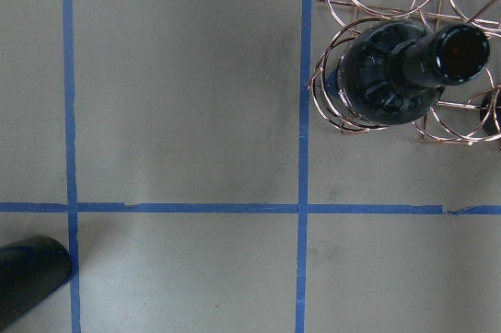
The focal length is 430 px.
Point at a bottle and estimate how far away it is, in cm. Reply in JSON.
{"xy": [394, 72], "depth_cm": 25.8}
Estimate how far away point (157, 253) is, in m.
0.459
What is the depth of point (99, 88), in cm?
43.8
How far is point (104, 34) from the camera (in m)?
0.433
